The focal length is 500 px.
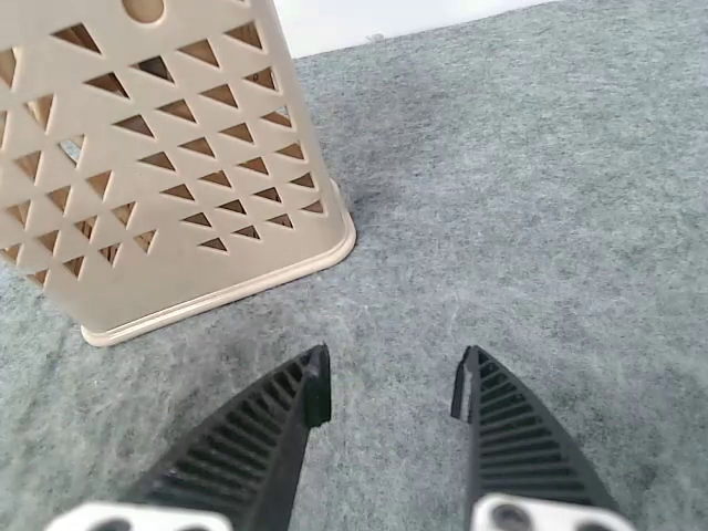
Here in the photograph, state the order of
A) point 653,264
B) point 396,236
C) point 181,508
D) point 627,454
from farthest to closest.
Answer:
point 396,236 → point 653,264 → point 627,454 → point 181,508

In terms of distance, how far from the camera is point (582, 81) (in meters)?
0.297

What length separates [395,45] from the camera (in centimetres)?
37.4

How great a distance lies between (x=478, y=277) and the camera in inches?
8.39

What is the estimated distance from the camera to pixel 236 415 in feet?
0.329

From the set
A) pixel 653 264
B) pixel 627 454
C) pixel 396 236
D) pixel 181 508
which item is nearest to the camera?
pixel 181 508

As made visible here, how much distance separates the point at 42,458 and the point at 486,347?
0.184 m

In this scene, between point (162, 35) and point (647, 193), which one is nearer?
point (162, 35)

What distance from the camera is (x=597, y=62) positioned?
0.305m

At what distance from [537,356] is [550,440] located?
0.320 feet

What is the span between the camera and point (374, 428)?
181 mm

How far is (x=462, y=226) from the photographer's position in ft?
0.772

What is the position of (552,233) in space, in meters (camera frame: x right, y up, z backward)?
(0.083, 0.014, -0.220)

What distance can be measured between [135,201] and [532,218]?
175mm

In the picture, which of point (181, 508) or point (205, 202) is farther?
point (205, 202)

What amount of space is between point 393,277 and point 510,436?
0.430 ft

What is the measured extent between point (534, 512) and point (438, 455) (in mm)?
102

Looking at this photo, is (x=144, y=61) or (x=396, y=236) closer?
(x=144, y=61)

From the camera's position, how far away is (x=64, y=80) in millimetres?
169

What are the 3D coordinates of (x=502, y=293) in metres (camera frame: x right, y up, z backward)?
(0.057, -0.011, -0.205)

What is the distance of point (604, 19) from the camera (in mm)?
329

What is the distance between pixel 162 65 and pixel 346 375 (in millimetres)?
133

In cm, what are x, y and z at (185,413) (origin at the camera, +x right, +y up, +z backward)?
(-7.2, -5.9, -20.2)
